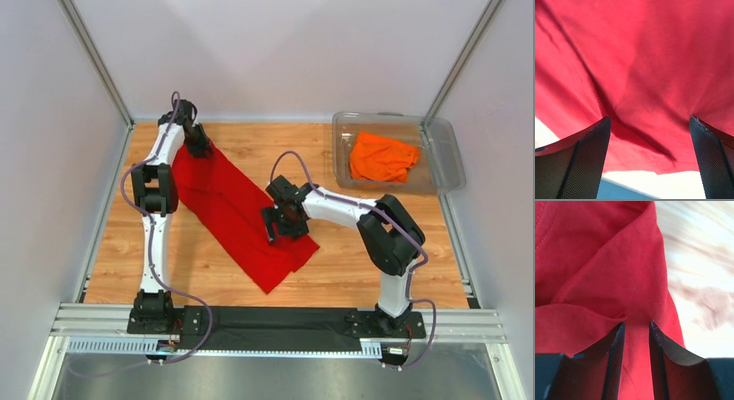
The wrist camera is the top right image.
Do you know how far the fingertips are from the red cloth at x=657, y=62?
5.5 centimeters from the fingertips.
